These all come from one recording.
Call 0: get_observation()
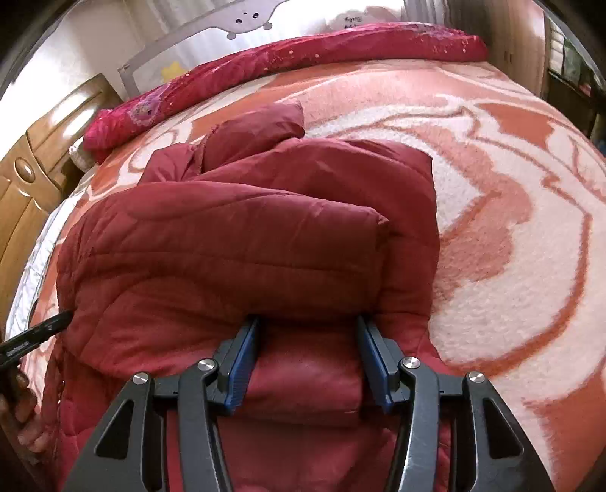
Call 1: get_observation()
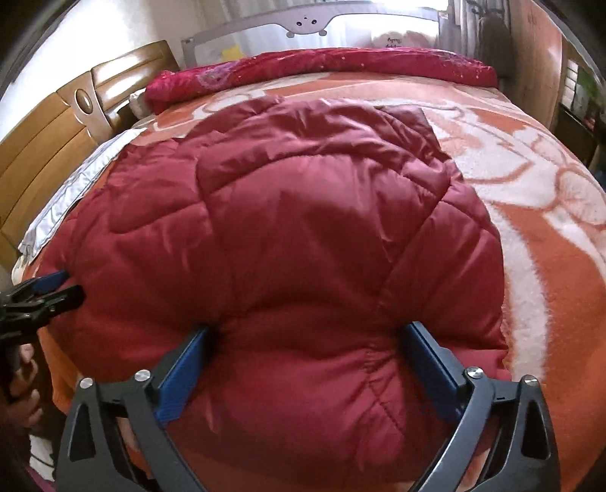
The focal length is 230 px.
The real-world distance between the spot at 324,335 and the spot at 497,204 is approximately 26.3 cm.
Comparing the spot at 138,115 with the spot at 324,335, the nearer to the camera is the spot at 324,335.
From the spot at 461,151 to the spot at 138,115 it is 153.1 cm.
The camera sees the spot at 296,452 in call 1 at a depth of 6.9 cm.
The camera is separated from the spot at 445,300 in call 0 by 14.2 cm.
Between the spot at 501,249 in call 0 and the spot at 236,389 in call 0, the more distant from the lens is the spot at 501,249 in call 0.
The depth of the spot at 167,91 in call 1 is 81.7 cm.
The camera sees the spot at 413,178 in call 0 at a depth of 12.1 cm.
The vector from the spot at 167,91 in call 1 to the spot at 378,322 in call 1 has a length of 138.3 cm.
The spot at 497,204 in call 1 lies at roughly 20.4 cm from the camera.
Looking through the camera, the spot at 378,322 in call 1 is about 10.5 cm away.
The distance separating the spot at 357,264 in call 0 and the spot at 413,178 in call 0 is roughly 6.6 cm.
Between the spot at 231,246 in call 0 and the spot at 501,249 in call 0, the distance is 20.5 cm.
